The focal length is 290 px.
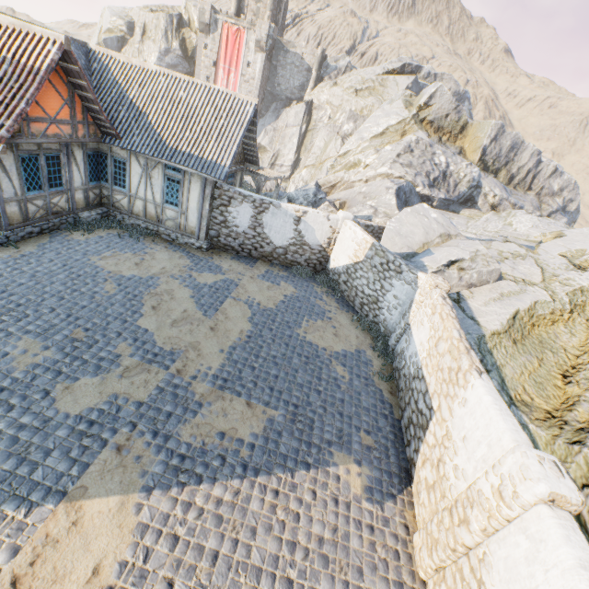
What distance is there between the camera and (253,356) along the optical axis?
888 centimetres

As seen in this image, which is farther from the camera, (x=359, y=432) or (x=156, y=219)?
(x=156, y=219)

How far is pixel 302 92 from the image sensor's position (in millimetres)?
40812

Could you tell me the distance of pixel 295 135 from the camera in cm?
3934

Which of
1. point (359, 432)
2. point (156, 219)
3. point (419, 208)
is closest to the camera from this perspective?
point (359, 432)

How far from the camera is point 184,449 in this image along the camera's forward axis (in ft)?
20.0

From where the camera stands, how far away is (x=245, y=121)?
1227 cm

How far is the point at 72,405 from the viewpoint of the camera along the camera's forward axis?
20.3 feet

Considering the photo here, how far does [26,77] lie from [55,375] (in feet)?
27.7

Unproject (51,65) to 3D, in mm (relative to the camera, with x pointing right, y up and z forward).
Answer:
(-6942, 6522, 8398)

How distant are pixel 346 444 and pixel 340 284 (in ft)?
26.1

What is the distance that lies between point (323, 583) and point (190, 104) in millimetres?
15504

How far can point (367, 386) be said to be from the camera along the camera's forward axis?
9164 millimetres

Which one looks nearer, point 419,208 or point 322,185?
point 419,208

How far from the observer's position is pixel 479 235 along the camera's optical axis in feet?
55.2

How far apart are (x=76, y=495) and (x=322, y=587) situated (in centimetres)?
439

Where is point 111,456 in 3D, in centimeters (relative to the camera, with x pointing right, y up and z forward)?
(-348, -309, 561)

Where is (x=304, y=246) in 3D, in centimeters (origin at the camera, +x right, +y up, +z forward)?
(47, 235, 1435)

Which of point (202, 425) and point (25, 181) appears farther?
point (25, 181)

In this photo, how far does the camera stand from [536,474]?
3.95 meters

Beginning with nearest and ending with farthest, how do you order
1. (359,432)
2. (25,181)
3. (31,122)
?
(359,432) → (31,122) → (25,181)

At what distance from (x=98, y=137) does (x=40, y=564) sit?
13164 mm

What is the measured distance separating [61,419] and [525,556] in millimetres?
7993
